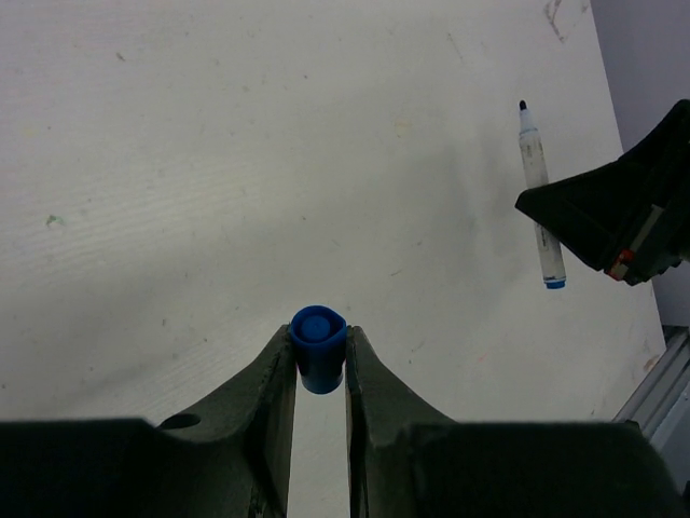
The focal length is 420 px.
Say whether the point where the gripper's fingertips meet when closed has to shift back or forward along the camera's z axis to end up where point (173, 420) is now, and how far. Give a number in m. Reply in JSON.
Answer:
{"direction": "back", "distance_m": 0.080}

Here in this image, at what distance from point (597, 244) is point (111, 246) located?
0.278 m

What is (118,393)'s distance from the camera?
0.206 meters

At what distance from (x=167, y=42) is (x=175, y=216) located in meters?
0.094

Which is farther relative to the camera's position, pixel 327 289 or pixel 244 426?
pixel 327 289

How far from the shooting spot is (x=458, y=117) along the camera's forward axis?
0.351 meters

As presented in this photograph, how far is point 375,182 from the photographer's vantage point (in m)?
0.299

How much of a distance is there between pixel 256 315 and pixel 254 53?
15.8 cm

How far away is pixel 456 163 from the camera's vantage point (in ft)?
1.138

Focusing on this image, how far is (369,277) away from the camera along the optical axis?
29.3cm

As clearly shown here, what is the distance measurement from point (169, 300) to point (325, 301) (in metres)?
0.095

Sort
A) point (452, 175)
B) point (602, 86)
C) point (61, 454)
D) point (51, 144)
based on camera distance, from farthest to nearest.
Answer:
1. point (602, 86)
2. point (452, 175)
3. point (51, 144)
4. point (61, 454)

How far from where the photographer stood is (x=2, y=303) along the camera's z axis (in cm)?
18.3

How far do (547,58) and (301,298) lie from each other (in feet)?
1.210

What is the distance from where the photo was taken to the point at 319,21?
0.279 m

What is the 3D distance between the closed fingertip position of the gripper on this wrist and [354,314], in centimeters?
13.8

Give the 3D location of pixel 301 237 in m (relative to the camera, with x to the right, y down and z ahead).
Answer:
(-0.032, -0.015, 0.265)

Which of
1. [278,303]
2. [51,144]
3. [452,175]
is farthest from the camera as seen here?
[452,175]

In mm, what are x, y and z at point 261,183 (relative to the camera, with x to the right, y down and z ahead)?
(-54, -47, 252)

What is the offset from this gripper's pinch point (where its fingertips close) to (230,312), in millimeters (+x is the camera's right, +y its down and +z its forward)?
(-61, 4, 90)

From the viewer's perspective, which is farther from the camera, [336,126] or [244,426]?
[336,126]

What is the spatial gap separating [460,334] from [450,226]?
88mm

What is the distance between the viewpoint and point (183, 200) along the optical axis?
0.744 feet

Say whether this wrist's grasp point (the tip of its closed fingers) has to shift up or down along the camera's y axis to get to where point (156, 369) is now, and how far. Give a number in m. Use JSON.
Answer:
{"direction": "down", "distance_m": 0.031}

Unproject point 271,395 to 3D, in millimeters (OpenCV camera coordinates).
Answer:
(-16, 27, 84)

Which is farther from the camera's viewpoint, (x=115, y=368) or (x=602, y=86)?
(x=602, y=86)

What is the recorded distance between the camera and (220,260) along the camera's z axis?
237mm
